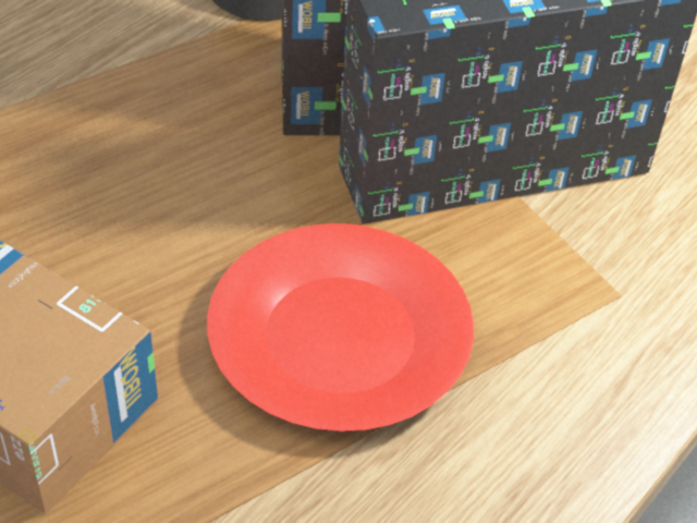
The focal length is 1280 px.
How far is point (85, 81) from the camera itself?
95.9 cm

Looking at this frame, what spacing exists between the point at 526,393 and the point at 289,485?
0.522ft

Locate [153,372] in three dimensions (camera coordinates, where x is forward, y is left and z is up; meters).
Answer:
(0.743, 0.113, -0.064)

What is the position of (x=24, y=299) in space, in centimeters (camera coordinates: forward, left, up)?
(72.7, 18.3, -2.1)

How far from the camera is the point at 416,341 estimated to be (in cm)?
80.0

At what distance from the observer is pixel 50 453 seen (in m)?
0.685

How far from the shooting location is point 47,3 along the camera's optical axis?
3.349 ft

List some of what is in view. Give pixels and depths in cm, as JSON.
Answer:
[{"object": "plate", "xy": [340, 327], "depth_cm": 80.6}, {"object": "box", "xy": [24, 363], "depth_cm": 69.7}]

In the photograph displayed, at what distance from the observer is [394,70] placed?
2.547ft

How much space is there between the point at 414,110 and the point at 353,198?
0.330ft

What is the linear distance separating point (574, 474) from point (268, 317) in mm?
213

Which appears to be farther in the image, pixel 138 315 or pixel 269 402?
pixel 138 315

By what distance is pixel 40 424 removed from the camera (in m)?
0.671

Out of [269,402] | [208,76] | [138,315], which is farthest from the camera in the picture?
[208,76]

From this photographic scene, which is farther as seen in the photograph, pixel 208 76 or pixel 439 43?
pixel 208 76

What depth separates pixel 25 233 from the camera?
85.3 centimetres

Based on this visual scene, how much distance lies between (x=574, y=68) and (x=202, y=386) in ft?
1.018

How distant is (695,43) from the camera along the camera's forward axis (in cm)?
102.8
